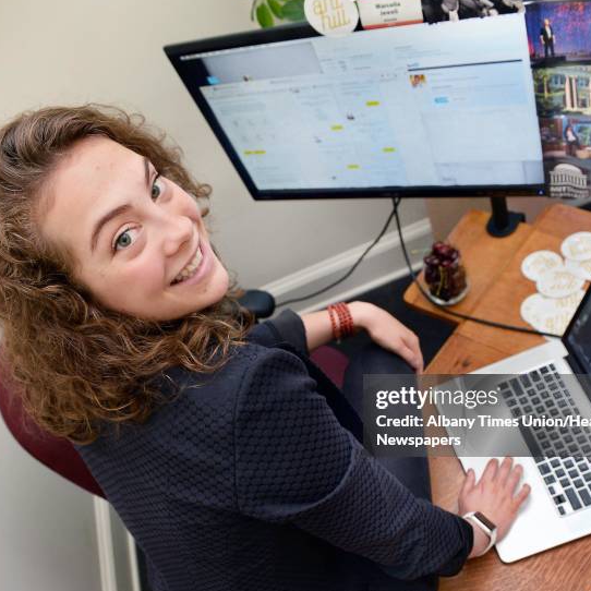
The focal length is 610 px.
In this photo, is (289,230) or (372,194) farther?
(289,230)

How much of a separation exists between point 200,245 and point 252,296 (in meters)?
0.49

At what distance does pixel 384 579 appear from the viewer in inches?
33.6

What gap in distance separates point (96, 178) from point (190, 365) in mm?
251

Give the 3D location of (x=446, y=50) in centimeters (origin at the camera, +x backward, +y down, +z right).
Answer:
(-88, -35, 22)

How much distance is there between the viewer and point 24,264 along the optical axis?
2.41ft

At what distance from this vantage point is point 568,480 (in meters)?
0.82

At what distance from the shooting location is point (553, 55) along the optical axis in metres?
0.86

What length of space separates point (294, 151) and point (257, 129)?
80 mm

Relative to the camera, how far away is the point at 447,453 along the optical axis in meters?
0.93

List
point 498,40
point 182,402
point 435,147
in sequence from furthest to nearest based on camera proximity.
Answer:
1. point 435,147
2. point 498,40
3. point 182,402

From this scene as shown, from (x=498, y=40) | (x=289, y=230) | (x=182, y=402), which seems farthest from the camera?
(x=289, y=230)

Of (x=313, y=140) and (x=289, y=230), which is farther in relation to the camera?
(x=289, y=230)

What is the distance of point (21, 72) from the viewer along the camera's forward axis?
1306 millimetres

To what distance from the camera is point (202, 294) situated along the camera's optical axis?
0.85 m

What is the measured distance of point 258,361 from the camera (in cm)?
70

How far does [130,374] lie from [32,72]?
0.88m

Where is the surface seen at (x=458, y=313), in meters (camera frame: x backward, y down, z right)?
(-1.08, 0.03, 0.29)

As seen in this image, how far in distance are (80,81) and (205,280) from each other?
784 millimetres

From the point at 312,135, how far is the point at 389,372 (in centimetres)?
44

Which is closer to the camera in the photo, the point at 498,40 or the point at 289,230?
the point at 498,40

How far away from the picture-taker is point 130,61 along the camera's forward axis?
1.40 meters

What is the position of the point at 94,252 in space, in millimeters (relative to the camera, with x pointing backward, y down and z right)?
(-725, -51, -237)
